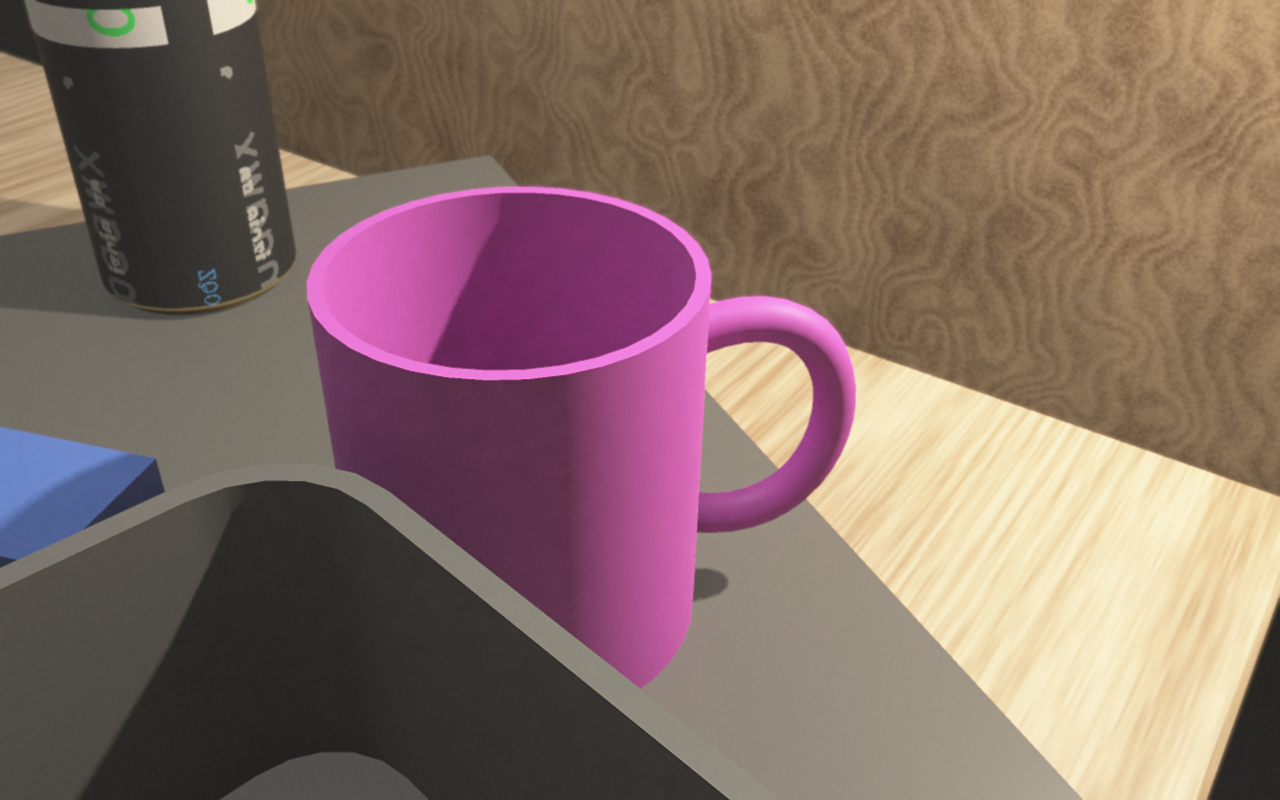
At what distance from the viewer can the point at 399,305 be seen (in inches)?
10.70

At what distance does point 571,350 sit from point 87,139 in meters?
0.181

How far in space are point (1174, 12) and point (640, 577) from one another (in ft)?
1.347

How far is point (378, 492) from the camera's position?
0.204 meters

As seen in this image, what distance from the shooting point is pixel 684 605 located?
272 mm

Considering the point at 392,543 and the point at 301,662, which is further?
the point at 301,662

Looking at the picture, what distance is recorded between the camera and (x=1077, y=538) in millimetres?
313

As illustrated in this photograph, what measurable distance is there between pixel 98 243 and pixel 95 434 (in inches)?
3.14

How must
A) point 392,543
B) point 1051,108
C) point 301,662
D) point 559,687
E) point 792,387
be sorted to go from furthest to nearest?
point 1051,108 > point 792,387 > point 301,662 > point 392,543 > point 559,687

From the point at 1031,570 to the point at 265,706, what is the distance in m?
0.188

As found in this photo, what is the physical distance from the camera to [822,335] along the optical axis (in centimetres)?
25.6

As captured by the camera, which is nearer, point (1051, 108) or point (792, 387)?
point (792, 387)

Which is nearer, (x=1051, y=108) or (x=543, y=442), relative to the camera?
(x=543, y=442)

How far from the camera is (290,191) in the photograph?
1.582 ft

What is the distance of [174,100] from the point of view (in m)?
0.356

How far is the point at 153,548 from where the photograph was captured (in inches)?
7.90

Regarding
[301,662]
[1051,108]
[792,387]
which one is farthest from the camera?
[1051,108]

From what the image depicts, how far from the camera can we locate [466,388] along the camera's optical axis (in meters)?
0.208

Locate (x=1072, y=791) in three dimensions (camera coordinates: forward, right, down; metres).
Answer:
(0.246, 0.090, 0.082)

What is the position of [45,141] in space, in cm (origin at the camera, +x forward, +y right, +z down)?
(52.2, -26.3, -11.4)

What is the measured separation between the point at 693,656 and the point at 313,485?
0.108 m

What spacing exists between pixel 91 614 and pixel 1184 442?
551 mm

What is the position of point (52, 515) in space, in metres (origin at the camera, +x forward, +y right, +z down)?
(0.277, -0.138, 0.027)
